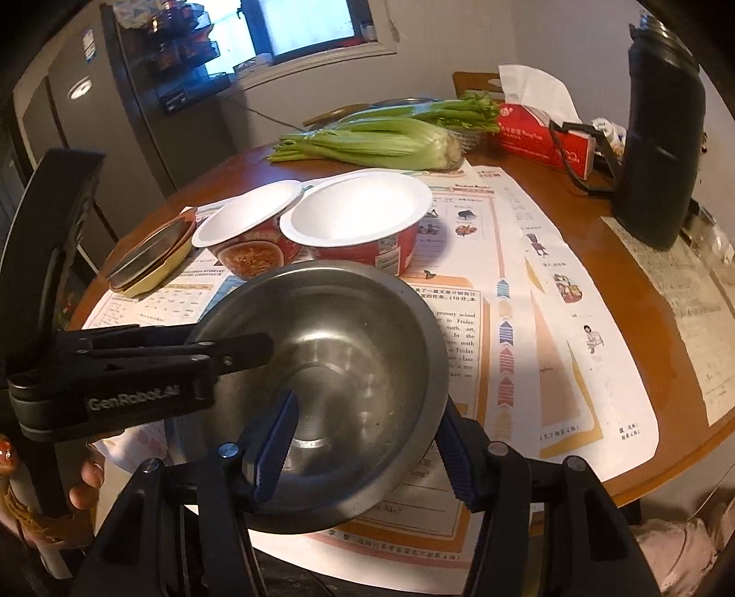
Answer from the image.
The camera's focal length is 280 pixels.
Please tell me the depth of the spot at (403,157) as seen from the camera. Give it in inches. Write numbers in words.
thirteen inches
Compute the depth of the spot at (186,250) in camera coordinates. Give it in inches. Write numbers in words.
eleven inches
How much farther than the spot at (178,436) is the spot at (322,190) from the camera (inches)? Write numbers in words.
five inches
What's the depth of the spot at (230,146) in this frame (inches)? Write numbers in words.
forty-six inches
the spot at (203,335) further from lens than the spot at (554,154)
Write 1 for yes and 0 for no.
0
